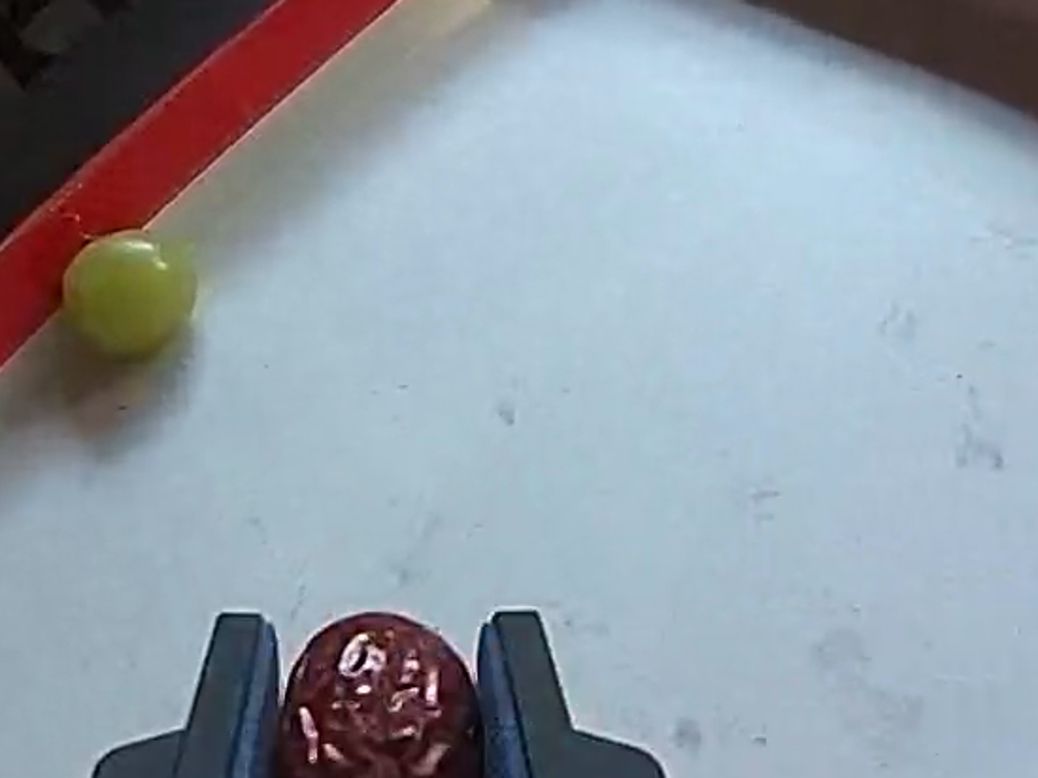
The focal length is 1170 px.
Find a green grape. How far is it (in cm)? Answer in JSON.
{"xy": [129, 293], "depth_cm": 21.6}
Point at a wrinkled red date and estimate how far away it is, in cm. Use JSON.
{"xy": [378, 765], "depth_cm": 10.4}
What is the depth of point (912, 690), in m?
0.145
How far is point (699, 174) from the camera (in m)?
0.208
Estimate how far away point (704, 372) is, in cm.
18.5
